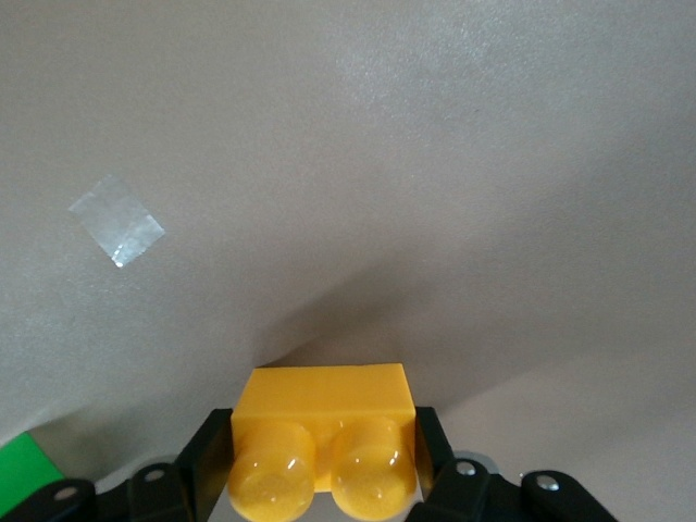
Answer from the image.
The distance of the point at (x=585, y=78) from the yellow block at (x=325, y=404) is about 15.3 cm.
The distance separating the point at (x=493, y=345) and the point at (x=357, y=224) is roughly 7.7 cm.
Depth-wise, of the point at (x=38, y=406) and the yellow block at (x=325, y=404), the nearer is the yellow block at (x=325, y=404).
